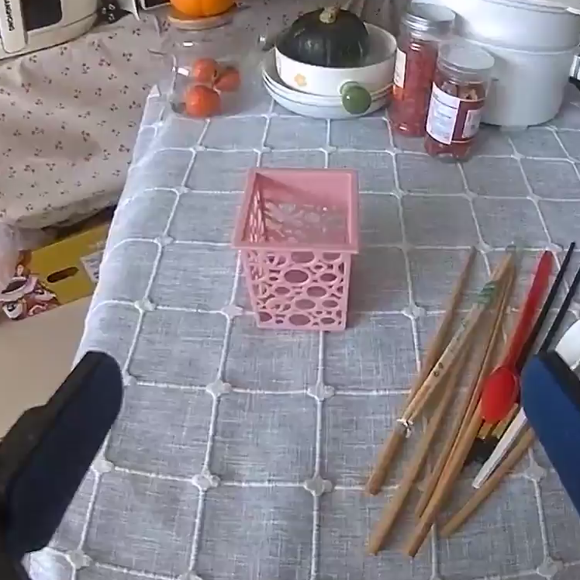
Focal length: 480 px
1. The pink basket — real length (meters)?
approx. 0.117 meters
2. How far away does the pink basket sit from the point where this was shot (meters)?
approx. 0.308 meters
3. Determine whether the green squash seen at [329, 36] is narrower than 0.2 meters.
yes
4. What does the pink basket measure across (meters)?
approx. 0.074 meters
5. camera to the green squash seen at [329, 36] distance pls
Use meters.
approx. 0.517 meters
